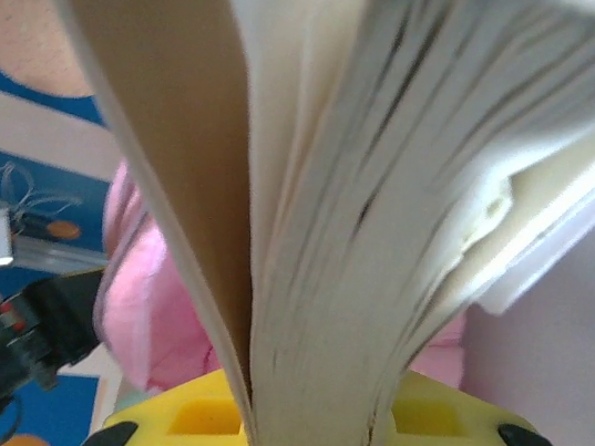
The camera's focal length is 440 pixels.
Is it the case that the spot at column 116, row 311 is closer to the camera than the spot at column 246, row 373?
No
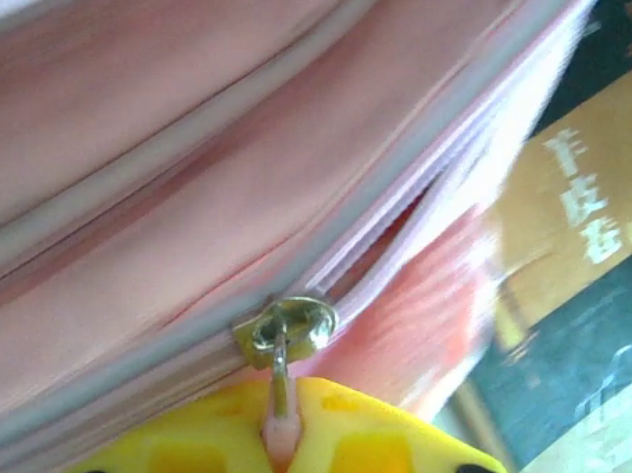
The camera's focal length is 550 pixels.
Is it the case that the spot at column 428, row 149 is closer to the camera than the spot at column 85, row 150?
Yes
